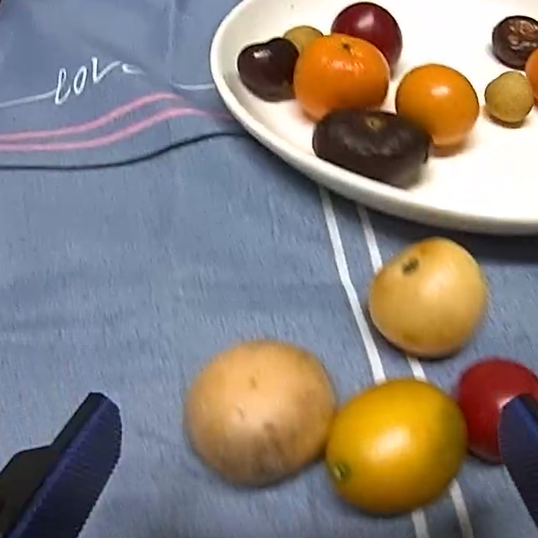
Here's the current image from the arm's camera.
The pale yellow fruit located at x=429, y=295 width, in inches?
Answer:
1.5 in.
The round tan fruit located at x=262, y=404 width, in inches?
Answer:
1.7 in.
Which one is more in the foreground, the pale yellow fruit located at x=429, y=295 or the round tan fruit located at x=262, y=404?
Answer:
The round tan fruit.
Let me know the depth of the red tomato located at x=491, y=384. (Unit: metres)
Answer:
0.143 m.
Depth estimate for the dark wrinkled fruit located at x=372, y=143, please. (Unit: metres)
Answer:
0.204 m.
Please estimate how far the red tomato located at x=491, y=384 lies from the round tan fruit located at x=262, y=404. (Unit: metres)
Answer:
0.065 m.
